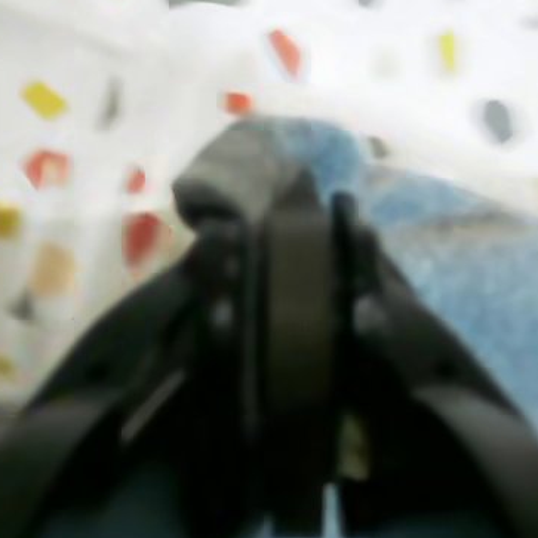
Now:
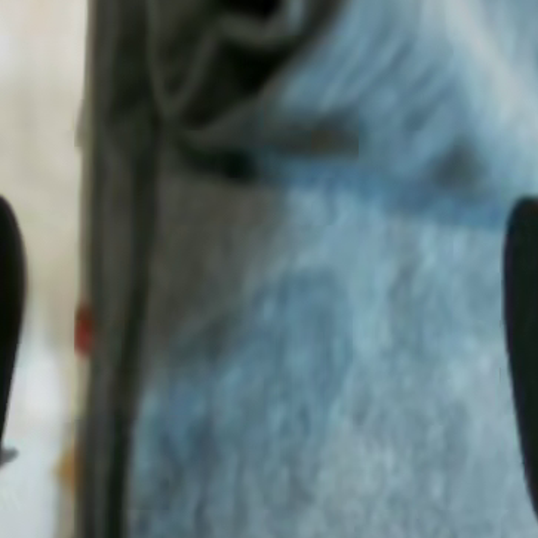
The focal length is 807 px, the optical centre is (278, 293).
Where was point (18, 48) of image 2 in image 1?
out of view
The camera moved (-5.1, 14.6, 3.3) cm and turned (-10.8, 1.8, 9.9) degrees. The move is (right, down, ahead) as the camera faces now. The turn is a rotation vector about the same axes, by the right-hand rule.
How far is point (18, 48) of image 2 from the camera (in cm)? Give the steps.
Match in image 1: out of view, so can't triangulate
Depth: about 12.7 cm
